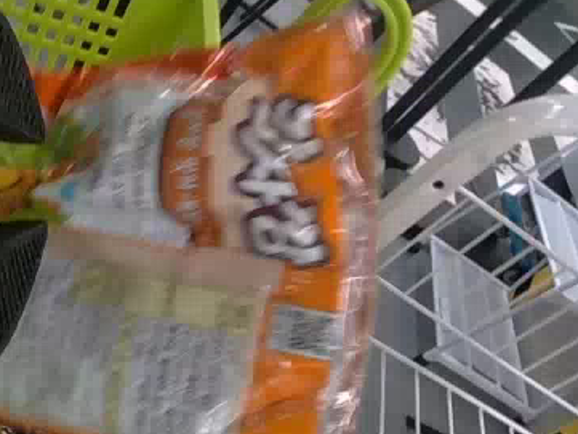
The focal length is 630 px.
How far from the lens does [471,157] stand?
289mm

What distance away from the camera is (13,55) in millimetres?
154

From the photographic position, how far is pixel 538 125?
0.273 metres

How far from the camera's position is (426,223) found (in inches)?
96.45
